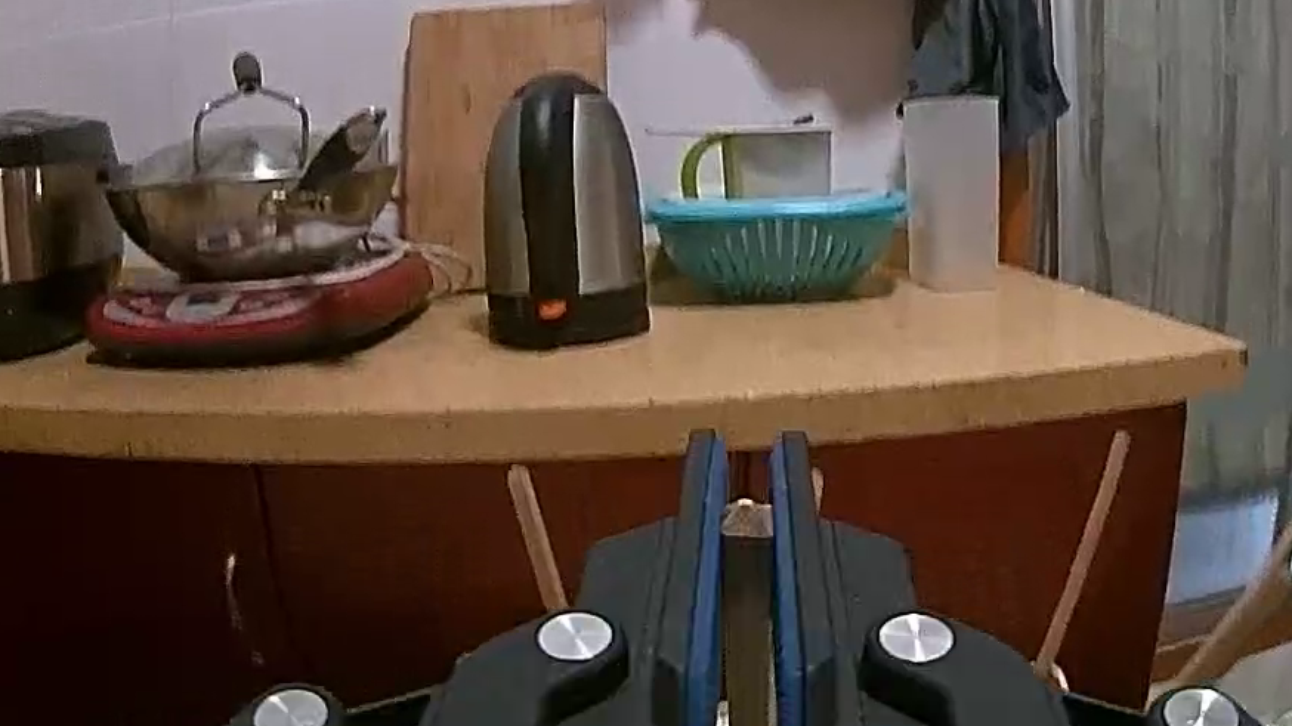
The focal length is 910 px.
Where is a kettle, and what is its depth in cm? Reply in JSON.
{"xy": [565, 228], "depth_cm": 74.3}
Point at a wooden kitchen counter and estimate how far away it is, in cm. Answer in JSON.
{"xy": [600, 385], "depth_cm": 63.9}
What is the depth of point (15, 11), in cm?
100.9
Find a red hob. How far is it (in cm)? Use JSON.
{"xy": [262, 315], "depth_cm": 68.4}
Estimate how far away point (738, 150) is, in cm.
98.3
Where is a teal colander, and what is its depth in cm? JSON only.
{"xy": [773, 244], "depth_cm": 90.6}
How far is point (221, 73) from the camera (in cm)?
106.9
